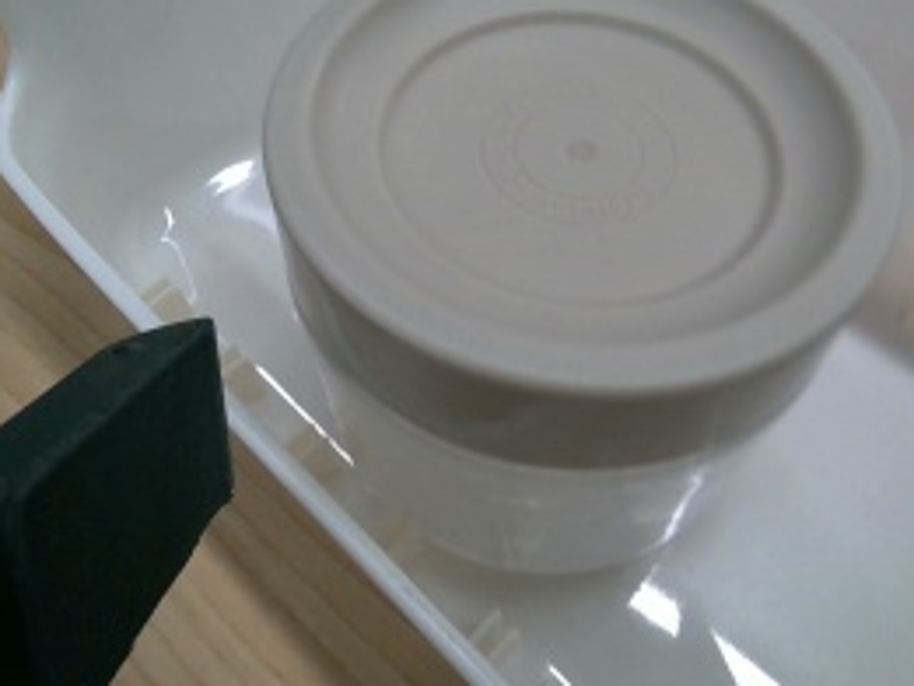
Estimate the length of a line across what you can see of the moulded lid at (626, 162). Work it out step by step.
True size ≈ 7.5 cm
Edge pixels: (267, 162), (894, 162)
Size in the image = 894 - 267 = 627 px
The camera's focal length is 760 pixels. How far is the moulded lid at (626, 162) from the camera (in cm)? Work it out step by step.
Depth = focal length · true size / size in the image = 760 · 7.5 / 627 = 9.1 cm
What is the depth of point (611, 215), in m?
0.095
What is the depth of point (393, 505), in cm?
15.4
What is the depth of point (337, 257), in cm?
8.2
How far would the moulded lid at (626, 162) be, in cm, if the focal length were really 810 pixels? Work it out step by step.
Depth = focal length · true size / size in the image = 810 · 7.5 / 627 = 9.7 cm
